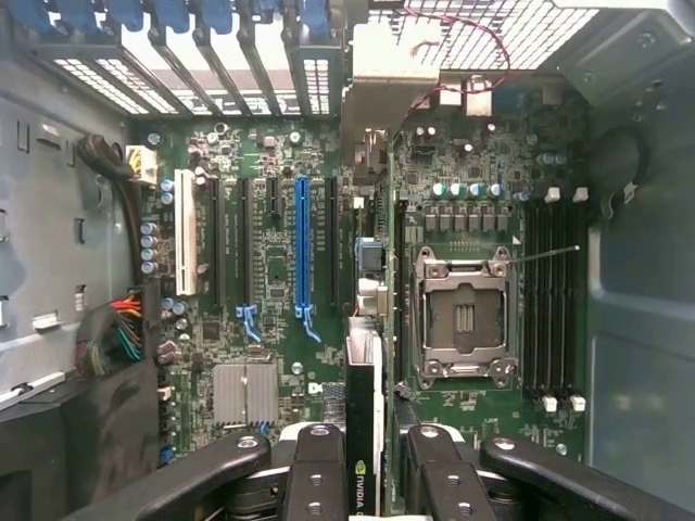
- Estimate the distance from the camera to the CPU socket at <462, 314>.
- 0.308 meters
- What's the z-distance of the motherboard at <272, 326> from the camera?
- 0.307 meters
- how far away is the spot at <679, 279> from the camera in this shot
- 0.234 meters
